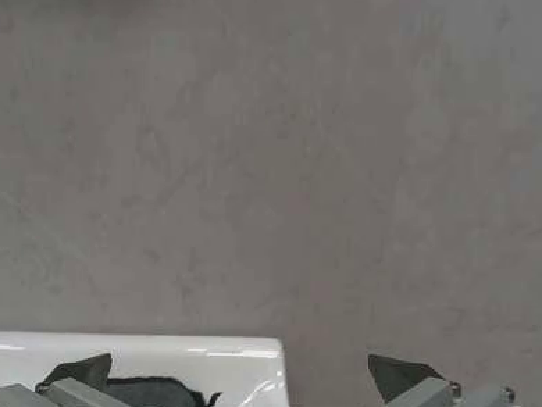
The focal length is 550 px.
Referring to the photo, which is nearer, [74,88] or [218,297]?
[74,88]

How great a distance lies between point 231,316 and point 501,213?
9.06 inches

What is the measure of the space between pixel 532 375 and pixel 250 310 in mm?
269

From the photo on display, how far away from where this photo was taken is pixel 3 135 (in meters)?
0.363

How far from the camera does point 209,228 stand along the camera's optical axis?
409 millimetres

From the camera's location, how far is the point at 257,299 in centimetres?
43.1

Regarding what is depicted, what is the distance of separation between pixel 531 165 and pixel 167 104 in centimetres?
28.5

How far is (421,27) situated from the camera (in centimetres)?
40.0

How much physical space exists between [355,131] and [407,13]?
0.087m

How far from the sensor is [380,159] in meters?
0.421

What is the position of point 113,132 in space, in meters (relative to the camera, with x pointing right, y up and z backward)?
(-0.112, 0.050, -0.377)

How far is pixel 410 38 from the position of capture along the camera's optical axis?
40.1 cm

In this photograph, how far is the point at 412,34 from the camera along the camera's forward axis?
40.1 centimetres

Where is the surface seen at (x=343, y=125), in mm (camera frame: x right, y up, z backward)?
(52, 56, -408)

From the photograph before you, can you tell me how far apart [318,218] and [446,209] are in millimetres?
103

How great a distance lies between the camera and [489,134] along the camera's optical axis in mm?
431

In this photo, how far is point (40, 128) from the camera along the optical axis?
1.204 feet

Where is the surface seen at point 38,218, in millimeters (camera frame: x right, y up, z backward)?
(-171, -11, -382)

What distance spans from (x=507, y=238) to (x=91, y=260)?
13.12 inches

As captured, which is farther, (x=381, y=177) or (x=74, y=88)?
(x=381, y=177)
